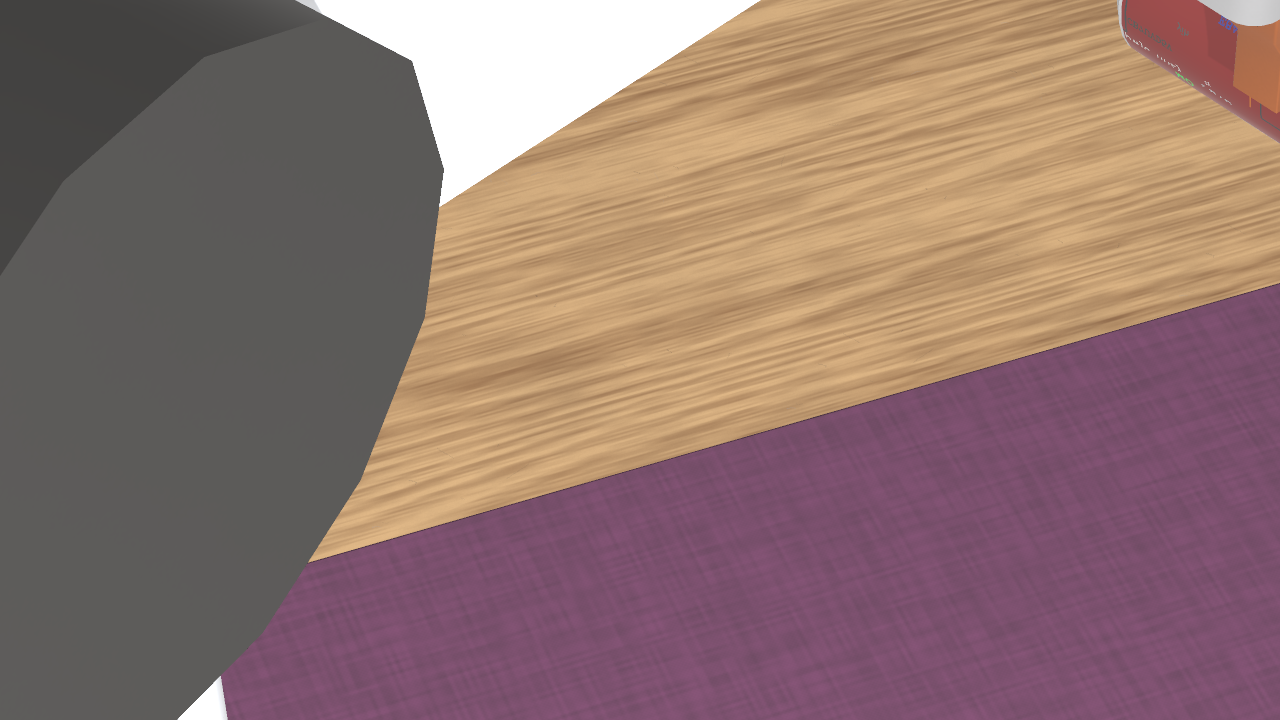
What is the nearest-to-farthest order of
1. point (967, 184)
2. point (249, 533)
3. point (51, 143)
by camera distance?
point (51, 143) → point (249, 533) → point (967, 184)

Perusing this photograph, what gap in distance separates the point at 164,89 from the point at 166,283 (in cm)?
2.8

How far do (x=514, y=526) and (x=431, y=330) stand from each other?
3.480 feet

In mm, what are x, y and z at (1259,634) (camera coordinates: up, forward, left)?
(-76, 1117, -171)

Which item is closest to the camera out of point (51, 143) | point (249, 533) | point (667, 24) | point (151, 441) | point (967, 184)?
point (51, 143)

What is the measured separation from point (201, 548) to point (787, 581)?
0.644 meters

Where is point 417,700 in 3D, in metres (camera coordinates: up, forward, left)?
(-0.092, 1.098, 0.060)

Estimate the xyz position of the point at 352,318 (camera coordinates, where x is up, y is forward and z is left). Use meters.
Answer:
(0.005, 0.498, 0.035)

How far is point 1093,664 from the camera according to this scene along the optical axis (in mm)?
1110

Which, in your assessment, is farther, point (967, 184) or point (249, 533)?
point (967, 184)

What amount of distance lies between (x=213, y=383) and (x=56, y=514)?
0.091 ft

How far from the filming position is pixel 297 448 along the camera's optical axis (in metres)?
0.501

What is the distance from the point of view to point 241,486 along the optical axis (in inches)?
19.42

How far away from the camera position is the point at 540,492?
6.954 ft

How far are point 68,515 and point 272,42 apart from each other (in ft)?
0.193

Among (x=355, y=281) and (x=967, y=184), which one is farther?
(x=967, y=184)

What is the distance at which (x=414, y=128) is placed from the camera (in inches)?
19.25

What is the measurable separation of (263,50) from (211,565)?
0.248 feet

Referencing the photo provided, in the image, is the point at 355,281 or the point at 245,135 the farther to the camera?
the point at 355,281

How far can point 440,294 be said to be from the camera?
2214 millimetres

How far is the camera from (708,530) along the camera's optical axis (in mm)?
1140

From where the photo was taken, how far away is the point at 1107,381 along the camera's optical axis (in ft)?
3.870

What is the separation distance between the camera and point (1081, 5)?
93.55 inches
